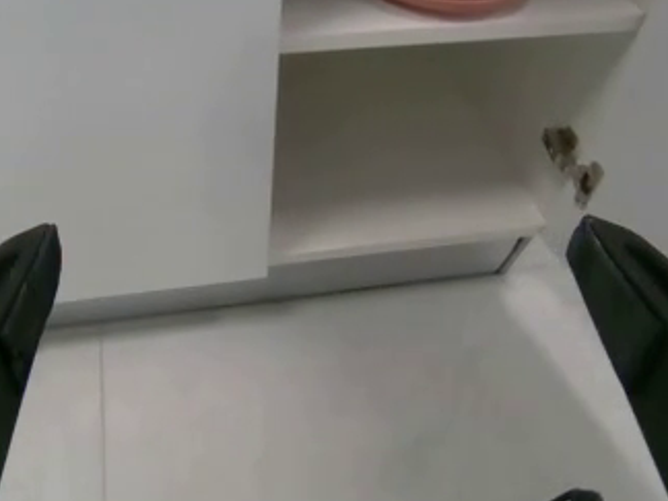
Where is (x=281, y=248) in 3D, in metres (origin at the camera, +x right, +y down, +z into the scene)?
(-0.065, -0.001, 0.834)

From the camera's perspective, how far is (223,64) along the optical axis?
0.61 meters

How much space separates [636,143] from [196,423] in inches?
22.72

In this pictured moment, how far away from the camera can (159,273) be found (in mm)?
766

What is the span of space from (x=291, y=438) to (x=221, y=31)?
45.8 cm

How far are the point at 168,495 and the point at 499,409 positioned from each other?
1.357ft

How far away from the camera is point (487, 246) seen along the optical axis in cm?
96.7

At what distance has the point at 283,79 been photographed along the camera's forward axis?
41.69 inches

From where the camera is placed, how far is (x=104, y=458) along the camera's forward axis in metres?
0.74

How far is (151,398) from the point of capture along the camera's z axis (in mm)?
803

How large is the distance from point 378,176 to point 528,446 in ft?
1.29

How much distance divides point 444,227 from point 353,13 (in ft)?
1.04

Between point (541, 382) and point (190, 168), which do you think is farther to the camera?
point (541, 382)

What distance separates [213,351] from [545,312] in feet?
1.51

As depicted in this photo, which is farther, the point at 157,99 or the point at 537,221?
the point at 537,221

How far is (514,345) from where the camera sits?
0.93 meters

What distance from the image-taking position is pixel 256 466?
0.76m

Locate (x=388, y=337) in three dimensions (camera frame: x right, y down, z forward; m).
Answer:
(0.072, 0.117, 0.908)

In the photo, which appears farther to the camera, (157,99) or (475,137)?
(475,137)

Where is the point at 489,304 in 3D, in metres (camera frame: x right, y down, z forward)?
(0.215, 0.077, 0.968)

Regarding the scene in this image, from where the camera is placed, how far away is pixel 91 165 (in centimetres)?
64.3
